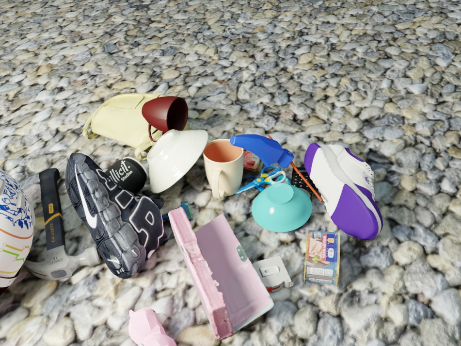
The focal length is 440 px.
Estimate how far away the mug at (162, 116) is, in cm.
101.8
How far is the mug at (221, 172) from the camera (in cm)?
93.2
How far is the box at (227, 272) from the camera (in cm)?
77.2
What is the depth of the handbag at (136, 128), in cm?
111.6
